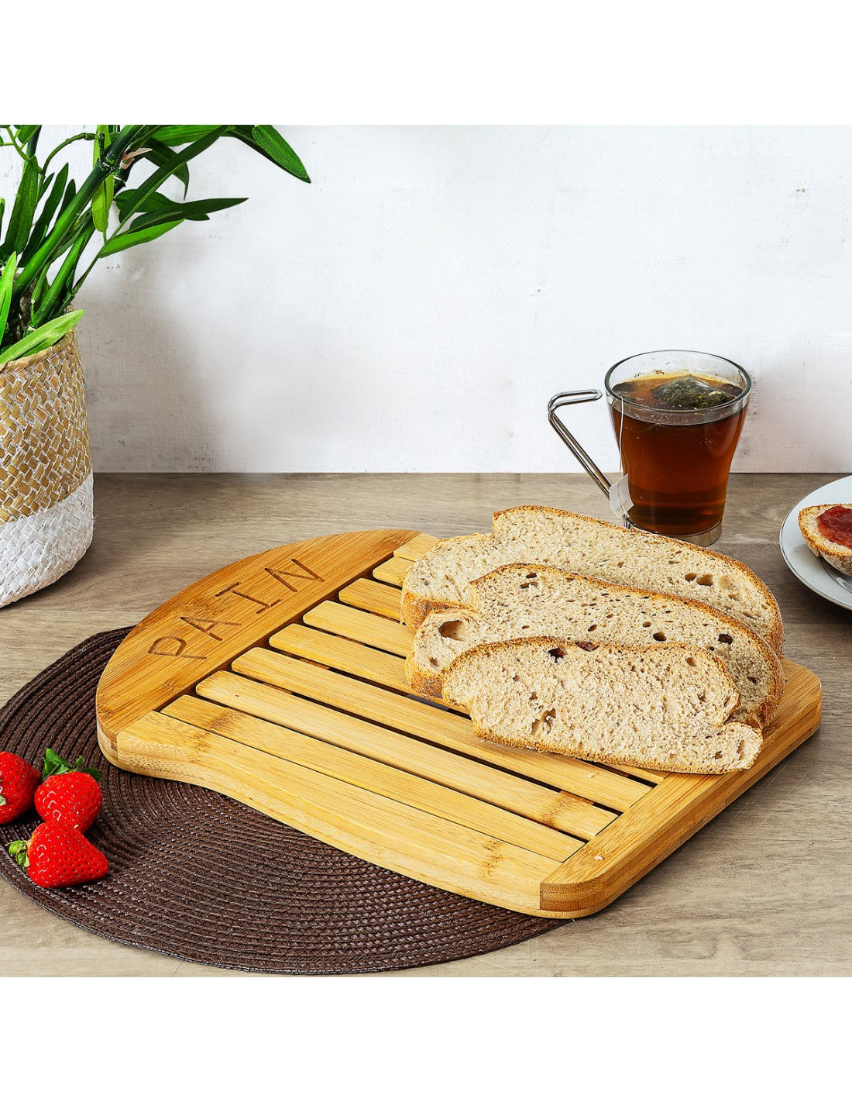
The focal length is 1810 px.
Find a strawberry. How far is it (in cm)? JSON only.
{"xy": [59, 856], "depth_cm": 73.7}
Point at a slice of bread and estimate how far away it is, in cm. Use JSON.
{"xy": [596, 624], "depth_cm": 82.6}
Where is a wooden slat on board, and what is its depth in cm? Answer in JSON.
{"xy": [341, 811], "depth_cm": 75.2}
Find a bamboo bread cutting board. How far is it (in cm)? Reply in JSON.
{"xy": [389, 751], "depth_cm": 78.8}
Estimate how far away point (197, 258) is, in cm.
104.2
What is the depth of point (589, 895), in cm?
71.8
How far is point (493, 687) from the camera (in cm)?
79.3
